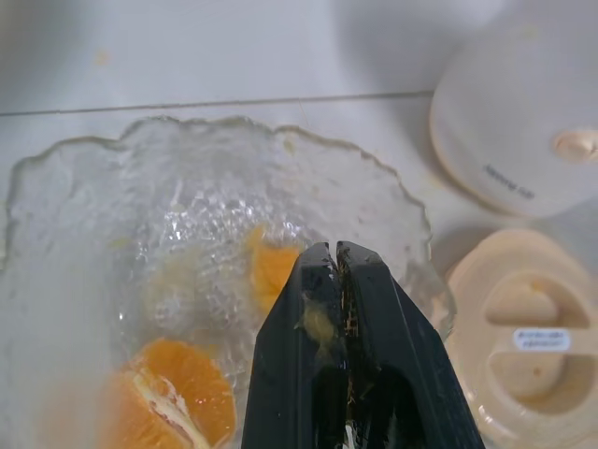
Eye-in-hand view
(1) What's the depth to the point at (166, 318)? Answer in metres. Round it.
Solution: 0.20
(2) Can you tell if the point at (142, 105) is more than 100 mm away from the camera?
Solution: Yes.
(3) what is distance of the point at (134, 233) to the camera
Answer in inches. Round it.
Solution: 8
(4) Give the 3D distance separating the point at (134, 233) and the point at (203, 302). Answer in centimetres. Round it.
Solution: 6
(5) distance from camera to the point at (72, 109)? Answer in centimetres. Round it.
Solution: 22
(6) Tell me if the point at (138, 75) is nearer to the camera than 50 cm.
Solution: Yes.
